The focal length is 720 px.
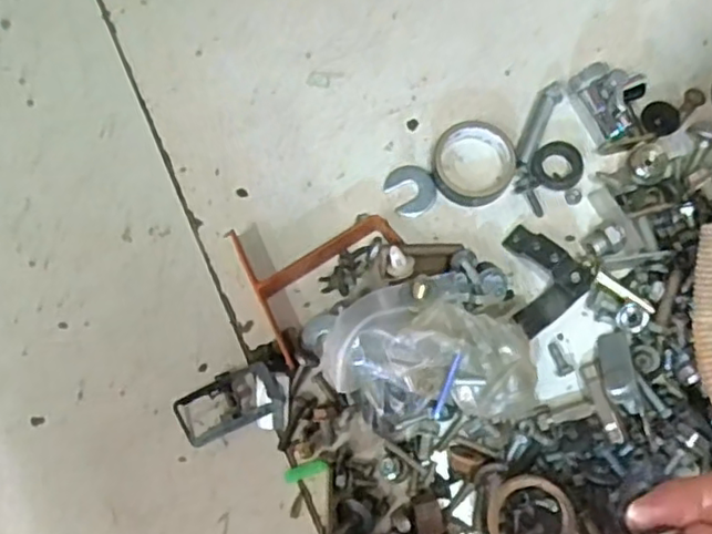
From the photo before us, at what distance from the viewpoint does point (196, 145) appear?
493 mm

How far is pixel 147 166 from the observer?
49.0 cm

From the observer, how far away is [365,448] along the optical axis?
43.8 centimetres

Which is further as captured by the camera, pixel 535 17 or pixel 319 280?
pixel 535 17

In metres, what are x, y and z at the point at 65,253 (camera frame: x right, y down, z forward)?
(-0.191, -0.009, 0.478)

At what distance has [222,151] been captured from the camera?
0.491m

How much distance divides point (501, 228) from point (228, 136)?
0.637 feet

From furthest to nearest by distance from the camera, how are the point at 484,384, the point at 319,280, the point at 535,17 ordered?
the point at 535,17, the point at 319,280, the point at 484,384

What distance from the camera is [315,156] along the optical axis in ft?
1.592

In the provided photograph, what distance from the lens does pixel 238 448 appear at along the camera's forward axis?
43.8 cm

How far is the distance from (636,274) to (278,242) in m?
0.230

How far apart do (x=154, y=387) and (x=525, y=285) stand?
24.3 centimetres

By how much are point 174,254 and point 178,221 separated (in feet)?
0.076

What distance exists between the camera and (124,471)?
0.440 metres

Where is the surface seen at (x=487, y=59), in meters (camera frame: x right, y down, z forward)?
(0.093, -0.146, 0.503)

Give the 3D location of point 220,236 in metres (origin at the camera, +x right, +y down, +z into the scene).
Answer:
(-0.089, -0.020, 0.476)

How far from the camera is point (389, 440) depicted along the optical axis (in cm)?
42.8

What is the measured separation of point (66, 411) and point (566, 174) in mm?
354

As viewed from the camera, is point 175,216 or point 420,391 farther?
point 175,216

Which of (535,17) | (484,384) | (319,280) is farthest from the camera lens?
(535,17)

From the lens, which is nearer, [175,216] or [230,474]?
[230,474]

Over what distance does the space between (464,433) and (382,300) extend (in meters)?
0.096

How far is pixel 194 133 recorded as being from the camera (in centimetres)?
49.5
